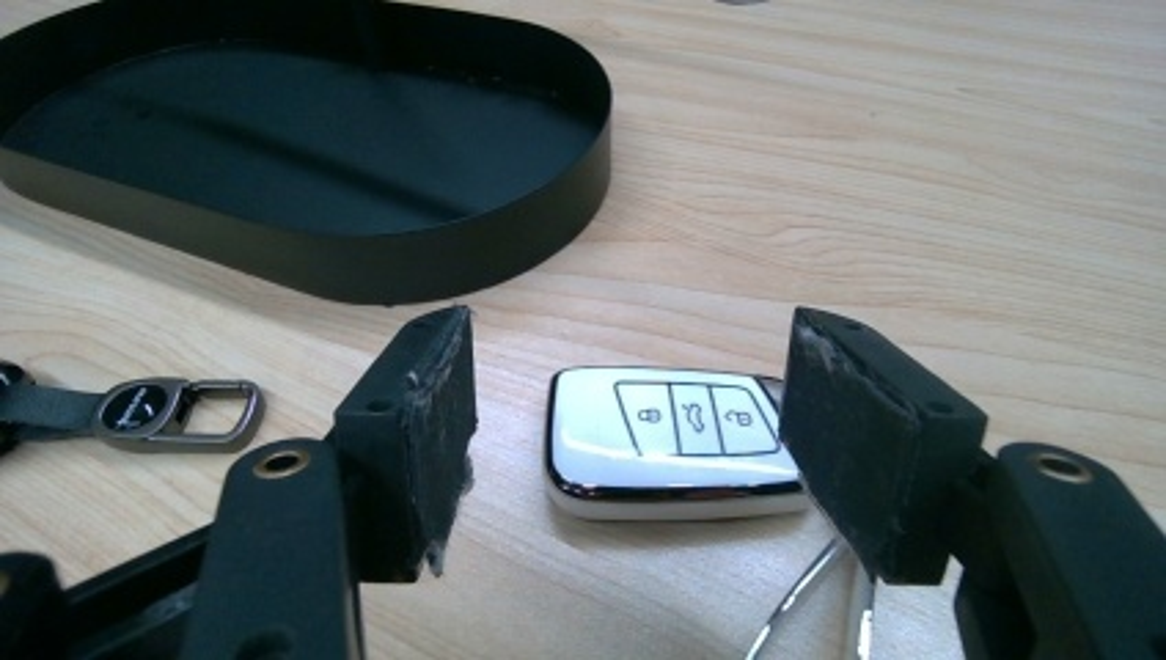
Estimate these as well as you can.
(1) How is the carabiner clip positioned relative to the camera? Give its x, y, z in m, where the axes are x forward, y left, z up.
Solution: (0.167, 0.122, -0.021)
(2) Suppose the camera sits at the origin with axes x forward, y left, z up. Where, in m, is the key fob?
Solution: (0.141, -0.020, -0.029)
